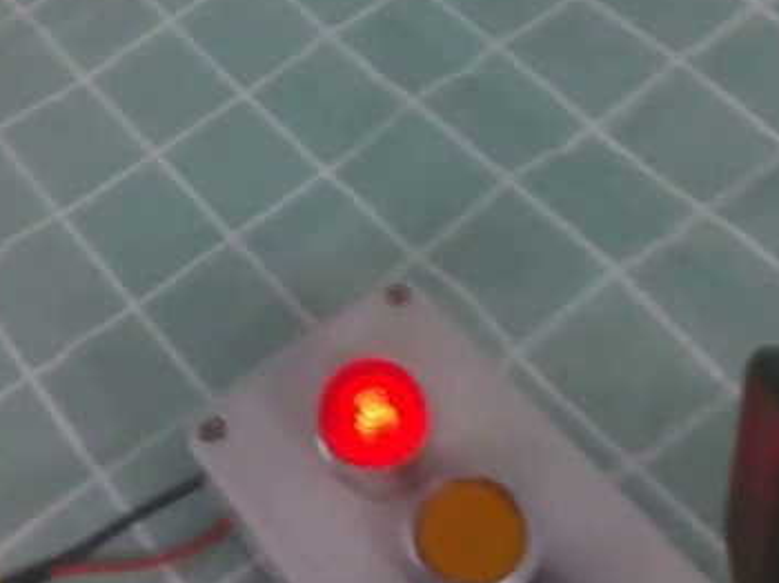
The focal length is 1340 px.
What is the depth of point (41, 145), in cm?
49.2
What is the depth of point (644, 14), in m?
0.49
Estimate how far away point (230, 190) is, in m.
0.47
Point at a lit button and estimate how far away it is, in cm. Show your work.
Location: (375, 412)
Endpoints: (373, 359), (373, 470)
Size in the image = 470 − 359 = 111 px
Real size ≈ 2.7 cm
Depth = focal length × real size ÷ size in the image = 1340 × 2.7 ÷ 111 = 32.6 cm
